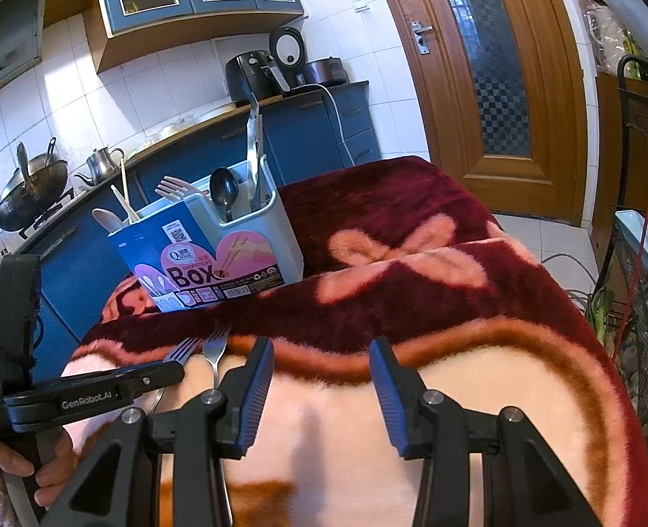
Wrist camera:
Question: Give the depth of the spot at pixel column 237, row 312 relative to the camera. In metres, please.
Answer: That's 0.249 metres.

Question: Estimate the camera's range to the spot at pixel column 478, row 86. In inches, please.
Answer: Its depth is about 37.9 inches.

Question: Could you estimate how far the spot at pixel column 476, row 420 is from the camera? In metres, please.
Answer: I'd say 0.067 metres.

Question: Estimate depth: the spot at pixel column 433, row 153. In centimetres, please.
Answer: Roughly 131.4 centimetres.

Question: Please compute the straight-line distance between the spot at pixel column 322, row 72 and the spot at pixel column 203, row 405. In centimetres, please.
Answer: Looks like 146.9 centimetres.

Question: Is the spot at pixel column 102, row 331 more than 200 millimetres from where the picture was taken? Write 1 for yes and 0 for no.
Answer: 1

